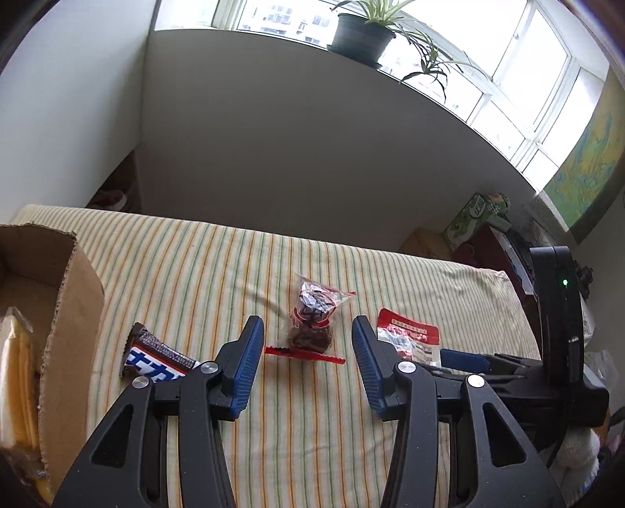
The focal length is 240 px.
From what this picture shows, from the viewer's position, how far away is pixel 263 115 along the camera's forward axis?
0.50m

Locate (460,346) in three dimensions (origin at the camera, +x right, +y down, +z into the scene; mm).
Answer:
(177, 101, 225)

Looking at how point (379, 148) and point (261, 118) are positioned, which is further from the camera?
point (379, 148)

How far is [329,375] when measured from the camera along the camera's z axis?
16.9 centimetres

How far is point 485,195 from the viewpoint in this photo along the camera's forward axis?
27.94 inches

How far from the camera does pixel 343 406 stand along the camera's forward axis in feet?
0.51

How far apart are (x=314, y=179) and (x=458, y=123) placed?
0.48 metres

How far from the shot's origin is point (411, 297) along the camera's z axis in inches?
9.73

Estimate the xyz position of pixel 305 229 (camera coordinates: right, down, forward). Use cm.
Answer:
(-0.8, -10.4, 81.9)

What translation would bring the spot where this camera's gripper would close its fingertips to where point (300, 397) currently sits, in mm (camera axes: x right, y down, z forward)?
(-5, 64, 21)

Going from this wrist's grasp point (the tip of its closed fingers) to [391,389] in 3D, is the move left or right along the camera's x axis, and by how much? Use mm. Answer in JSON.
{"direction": "right", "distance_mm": 29}

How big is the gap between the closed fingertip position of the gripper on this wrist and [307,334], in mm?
29

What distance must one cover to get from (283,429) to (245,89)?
0.61 m

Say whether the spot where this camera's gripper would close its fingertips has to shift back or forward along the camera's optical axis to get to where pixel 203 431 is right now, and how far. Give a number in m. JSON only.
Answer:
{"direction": "back", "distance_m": 0.082}

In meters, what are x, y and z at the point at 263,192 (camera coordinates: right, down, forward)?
(-0.131, -0.198, 0.687)

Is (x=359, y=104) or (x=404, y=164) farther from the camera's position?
(x=404, y=164)

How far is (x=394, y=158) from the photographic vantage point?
624 mm

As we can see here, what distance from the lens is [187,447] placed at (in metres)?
0.04

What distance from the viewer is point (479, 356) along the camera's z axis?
0.542 feet

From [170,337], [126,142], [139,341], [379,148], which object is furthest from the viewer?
[379,148]

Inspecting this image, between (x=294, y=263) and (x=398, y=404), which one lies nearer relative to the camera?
(x=398, y=404)

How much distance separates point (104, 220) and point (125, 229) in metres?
0.03

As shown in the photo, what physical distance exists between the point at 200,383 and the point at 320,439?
0.12m

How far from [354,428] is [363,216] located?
72.1 centimetres

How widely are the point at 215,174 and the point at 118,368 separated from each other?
0.61 meters

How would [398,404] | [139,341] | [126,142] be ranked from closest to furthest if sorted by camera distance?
[398,404], [139,341], [126,142]

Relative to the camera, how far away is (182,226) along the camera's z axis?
0.681 feet
